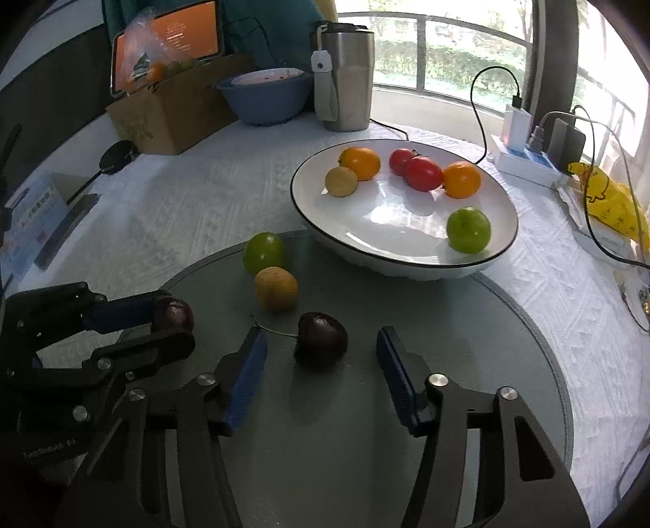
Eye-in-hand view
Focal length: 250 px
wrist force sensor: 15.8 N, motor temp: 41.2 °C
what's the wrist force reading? The wrist force sensor reads 15.8 N.
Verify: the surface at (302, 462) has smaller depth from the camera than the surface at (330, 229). yes
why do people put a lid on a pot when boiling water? The lid traps heat and steam, so the water boils sooner and uses less energy.
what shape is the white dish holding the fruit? round, shallow bowl
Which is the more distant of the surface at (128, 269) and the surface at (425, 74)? surface at (425, 74)
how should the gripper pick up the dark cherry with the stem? Close slowly with light force around its sides so the soft fruit doesn't get crushed.
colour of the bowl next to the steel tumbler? The bowl next to the tumbler is blue.
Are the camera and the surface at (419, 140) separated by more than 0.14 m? yes
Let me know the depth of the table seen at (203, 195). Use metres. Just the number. 0.239
